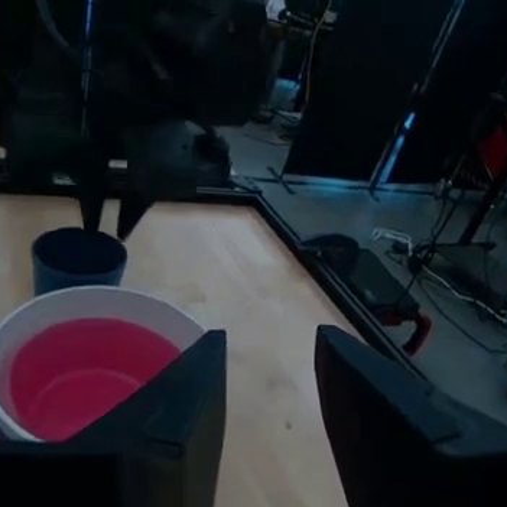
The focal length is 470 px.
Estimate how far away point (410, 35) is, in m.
3.265
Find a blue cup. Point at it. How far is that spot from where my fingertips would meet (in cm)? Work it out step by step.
Where the fingertips would meet: at (268, 342), depth ~ 10.9 cm
Blue cup: at (80, 257), depth ~ 41.5 cm
Forward = object depth - fingertip depth = 41.5 - 10.9 = 30.6 cm
Right of the fingertips ~ -13.8 cm
Down from the fingertips ~ -2.3 cm
Total distance = sqrt(forward**2 + right**2 + down**2) = sqrt(30.6**2 + (-13.8)**2 + (-2.3)**2) = 33.6 cm
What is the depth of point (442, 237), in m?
3.158
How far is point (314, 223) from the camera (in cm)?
308.7
